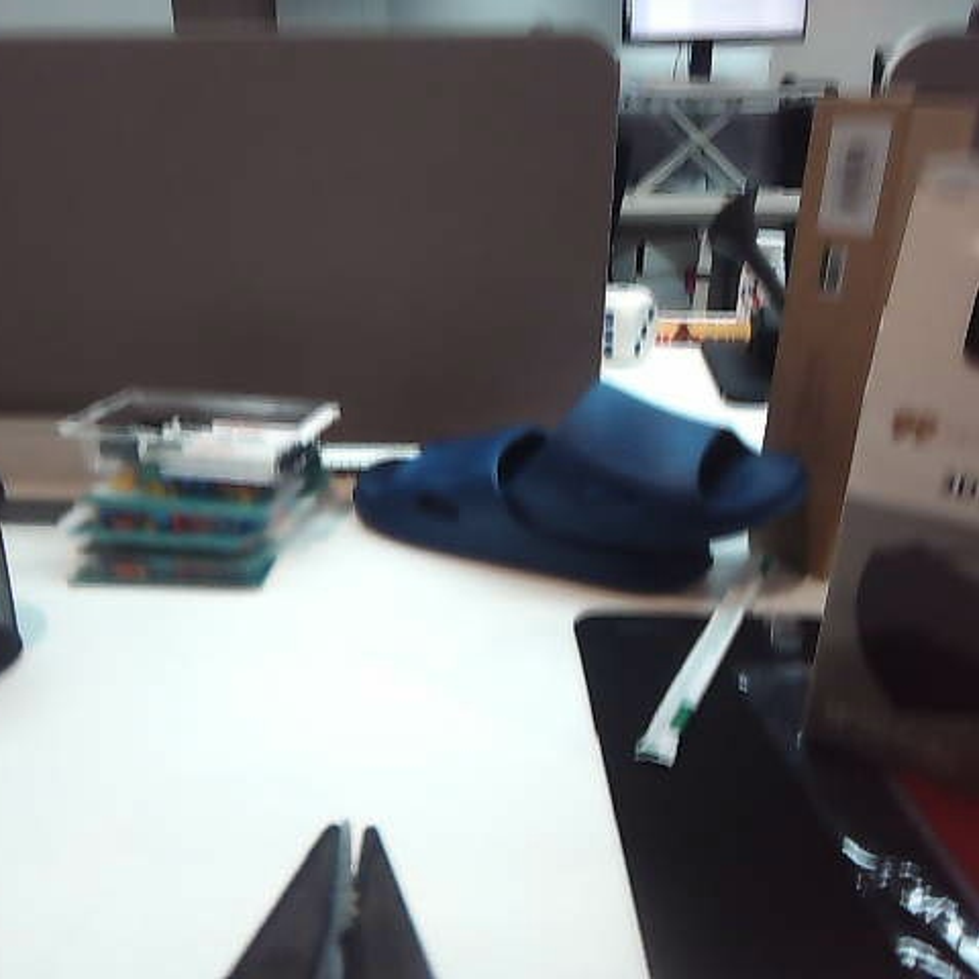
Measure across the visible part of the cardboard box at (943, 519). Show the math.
Real span: about 26.0 cm
Endpoints: (943, 164), (943, 776)
Span in pixels = 776 - 164 = 612 px
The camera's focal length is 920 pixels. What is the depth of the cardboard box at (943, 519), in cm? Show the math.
Depth = focal length * real span / span in pixels = 920 * 26.0 / 612 = 39.1 cm
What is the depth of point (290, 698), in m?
0.496
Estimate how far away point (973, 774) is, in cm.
40.7
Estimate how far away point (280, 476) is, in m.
0.654
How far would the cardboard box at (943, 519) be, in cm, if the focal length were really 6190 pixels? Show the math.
Depth = focal length * real span / span in pixels = 6190 * 26.0 / 612 = 263.0 cm
